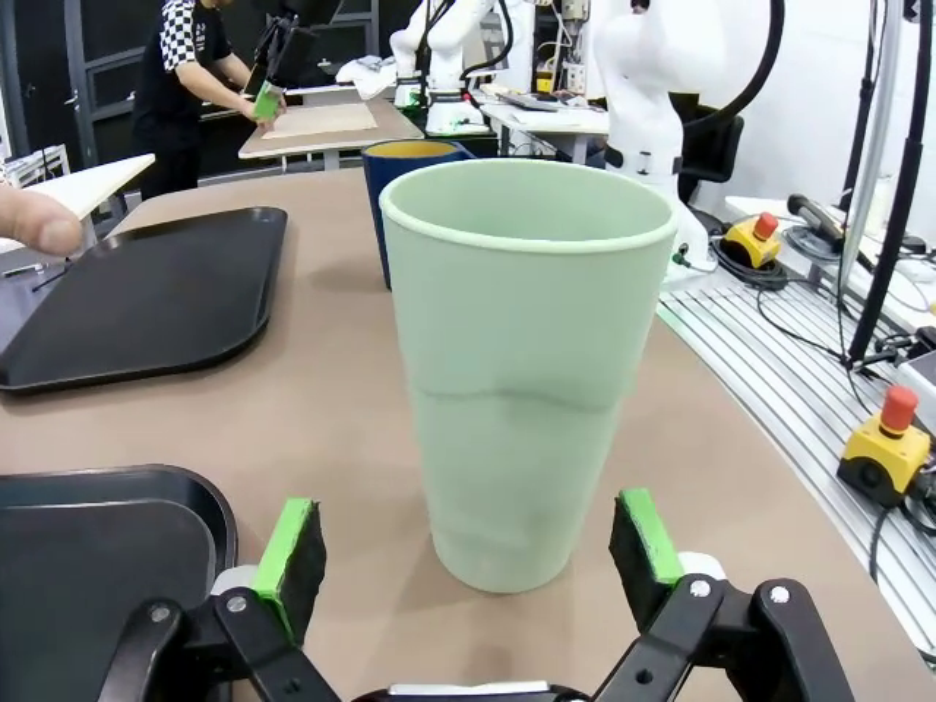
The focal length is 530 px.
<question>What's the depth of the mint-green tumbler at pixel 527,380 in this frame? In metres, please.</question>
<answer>0.138 metres</answer>
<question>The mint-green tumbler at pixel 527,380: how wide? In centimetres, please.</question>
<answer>7.3 centimetres</answer>
